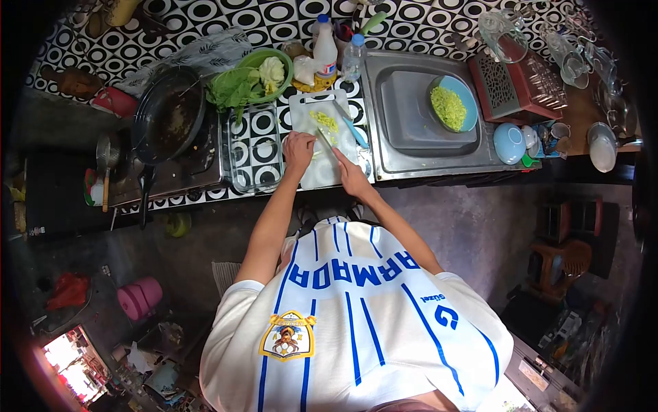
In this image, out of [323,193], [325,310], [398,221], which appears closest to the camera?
[325,310]

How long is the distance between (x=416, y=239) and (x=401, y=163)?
0.315m

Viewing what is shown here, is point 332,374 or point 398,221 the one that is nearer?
point 332,374

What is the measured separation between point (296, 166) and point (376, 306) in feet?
1.412

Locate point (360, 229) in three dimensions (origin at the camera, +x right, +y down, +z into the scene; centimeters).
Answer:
(7.6, 7.0, 48.9)

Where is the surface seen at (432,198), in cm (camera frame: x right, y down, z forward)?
(81.2, -0.5, 149.3)

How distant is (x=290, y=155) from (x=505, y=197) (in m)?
2.211

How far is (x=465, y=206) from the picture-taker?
1.546 meters

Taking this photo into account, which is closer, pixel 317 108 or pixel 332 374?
pixel 332 374

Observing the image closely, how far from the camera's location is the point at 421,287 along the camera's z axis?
26.9cm

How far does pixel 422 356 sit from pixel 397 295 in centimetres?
10.8

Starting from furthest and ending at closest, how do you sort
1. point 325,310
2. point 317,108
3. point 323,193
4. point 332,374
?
point 323,193, point 317,108, point 325,310, point 332,374

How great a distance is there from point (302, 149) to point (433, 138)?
465 mm

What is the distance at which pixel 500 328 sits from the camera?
6.48 inches

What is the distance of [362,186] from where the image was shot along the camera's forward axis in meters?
0.563

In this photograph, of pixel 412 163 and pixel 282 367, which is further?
pixel 412 163

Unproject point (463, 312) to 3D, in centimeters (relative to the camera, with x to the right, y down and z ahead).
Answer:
(18.4, 15.3, 21.1)

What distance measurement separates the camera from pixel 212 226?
1437 millimetres

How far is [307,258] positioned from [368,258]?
122 mm

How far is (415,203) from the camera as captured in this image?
149.6cm

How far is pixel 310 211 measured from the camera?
147.3cm

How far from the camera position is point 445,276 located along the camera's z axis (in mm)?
345

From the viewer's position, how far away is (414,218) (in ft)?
4.916
